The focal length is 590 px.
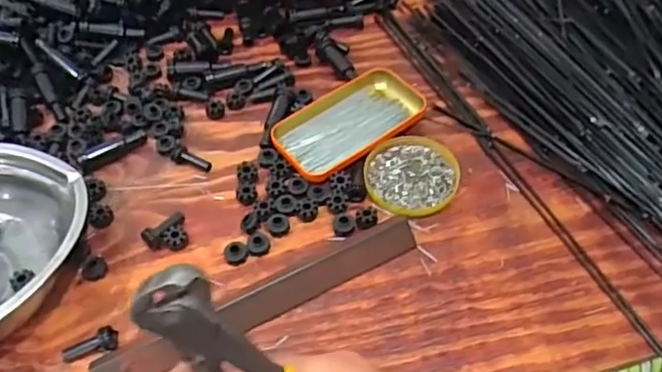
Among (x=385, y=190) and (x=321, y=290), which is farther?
(x=385, y=190)

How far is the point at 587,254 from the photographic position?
19.02 inches

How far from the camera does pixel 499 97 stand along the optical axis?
589 mm

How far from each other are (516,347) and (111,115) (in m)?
0.434

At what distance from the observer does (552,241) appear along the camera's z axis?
496mm

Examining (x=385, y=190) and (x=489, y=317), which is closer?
(x=489, y=317)

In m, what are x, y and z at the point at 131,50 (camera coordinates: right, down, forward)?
(-0.224, -0.153, 0.660)

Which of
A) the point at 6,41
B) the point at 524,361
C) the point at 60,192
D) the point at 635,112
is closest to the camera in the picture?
the point at 524,361

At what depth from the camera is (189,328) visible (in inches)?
8.57

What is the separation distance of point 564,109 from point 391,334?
0.280m

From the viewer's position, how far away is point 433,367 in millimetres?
433

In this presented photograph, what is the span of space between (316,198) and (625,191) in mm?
268

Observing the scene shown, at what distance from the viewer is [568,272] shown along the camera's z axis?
0.476 m

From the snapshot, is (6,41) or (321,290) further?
(6,41)

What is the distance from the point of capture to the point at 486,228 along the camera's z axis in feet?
1.654

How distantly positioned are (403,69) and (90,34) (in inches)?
13.63

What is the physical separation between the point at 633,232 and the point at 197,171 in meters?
0.389

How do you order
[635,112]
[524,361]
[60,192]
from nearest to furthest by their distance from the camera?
[524,361]
[60,192]
[635,112]

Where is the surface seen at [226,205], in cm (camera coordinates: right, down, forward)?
(-9.3, 1.7, 52.1)

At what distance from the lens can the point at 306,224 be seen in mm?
514

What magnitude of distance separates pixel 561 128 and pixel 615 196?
0.082m

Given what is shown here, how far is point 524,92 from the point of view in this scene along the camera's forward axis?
1.907 ft

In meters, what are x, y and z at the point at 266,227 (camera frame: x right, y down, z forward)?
(-0.055, 0.035, 0.501)
